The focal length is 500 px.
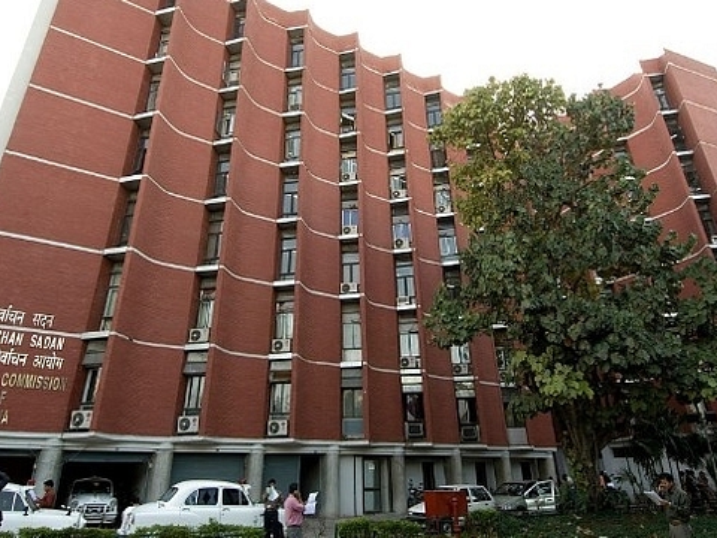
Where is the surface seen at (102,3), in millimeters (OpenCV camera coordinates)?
(-11919, -12330, 23106)

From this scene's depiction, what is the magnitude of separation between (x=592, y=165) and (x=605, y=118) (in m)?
1.69

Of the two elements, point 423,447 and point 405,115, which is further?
point 405,115

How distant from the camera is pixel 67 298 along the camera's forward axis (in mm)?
18388

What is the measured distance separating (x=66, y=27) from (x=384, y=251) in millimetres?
17987

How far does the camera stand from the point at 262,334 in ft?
72.6

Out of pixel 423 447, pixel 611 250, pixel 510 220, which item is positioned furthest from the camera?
pixel 423 447

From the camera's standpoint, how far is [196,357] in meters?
20.3

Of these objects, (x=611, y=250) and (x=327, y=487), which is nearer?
(x=611, y=250)

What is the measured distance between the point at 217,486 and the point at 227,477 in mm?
6661

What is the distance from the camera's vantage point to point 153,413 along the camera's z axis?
61.0ft

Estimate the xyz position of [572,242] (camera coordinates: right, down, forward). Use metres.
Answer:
(6.64, -0.81, 15.86)

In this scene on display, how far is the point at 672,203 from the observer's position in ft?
98.4

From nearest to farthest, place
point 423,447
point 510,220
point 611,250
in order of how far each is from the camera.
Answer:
point 611,250 < point 510,220 < point 423,447

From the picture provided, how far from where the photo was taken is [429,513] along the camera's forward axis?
13.4 metres

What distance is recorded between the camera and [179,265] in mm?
21142

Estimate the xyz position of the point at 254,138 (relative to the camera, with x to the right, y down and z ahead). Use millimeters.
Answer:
(-5242, -6588, 25276)

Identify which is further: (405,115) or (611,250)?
(405,115)

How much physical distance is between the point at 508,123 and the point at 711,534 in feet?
48.1

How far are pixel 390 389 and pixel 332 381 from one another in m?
3.07

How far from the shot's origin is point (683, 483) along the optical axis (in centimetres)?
2038

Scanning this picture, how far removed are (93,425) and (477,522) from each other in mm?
12570

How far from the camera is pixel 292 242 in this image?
24.8 meters
